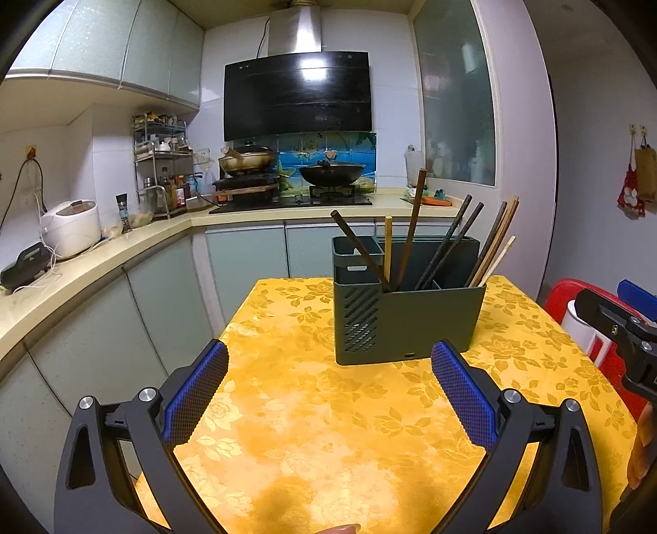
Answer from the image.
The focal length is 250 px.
Q1. how far away is the yellow floral tablecloth near [312, 431] from the camera in this shot
A1. The yellow floral tablecloth near [312, 431] lies at roughly 23.5 cm from the camera.

Q2. What's the additional depth of the surface at [337, 185] compared with the surface at [455, 272]?
A2. The additional distance from the camera to the surface at [337, 185], beyond the surface at [455, 272], is 82.8 cm.

Q3. The surface at [315, 251] is further than the surface at [400, 359] by how much?
A3. Seen from the camera, the surface at [315, 251] lies further off than the surface at [400, 359] by about 70.1 cm.

